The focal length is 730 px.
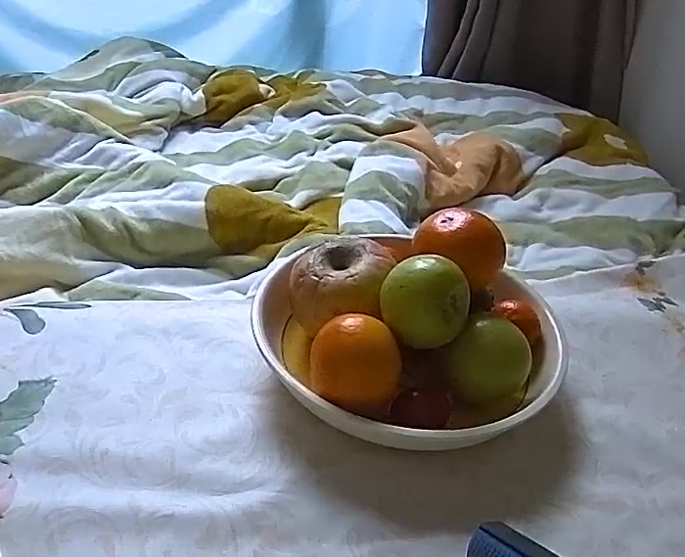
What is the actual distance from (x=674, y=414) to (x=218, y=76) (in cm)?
110.4

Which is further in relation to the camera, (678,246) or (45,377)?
(678,246)

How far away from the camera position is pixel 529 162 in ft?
3.740

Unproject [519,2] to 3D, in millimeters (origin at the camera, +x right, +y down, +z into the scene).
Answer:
(392, -596, 1470)

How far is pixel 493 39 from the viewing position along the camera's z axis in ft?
4.984

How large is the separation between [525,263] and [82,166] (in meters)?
0.615

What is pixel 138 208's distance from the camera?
869 millimetres

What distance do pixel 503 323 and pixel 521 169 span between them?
2.425 feet

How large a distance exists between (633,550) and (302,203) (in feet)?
2.325

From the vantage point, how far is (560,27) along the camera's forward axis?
1521mm

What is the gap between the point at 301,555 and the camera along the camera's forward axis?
0.339 m

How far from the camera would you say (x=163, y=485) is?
36.5 centimetres

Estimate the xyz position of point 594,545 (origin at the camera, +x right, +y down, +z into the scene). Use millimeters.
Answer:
(140, 138, 359)

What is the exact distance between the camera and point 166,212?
0.864m

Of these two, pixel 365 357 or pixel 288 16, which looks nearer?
pixel 365 357

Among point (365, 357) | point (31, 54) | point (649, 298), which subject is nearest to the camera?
point (365, 357)

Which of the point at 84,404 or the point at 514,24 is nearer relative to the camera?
the point at 84,404

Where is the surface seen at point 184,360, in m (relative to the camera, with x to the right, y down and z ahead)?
(-0.098, 0.051, 0.447)

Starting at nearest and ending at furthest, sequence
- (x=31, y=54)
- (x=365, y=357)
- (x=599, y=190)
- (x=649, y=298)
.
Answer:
1. (x=365, y=357)
2. (x=649, y=298)
3. (x=599, y=190)
4. (x=31, y=54)

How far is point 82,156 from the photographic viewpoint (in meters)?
0.987

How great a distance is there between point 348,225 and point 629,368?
16.13 inches

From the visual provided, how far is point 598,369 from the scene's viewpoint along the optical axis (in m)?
0.480

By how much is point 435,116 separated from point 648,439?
0.938 meters
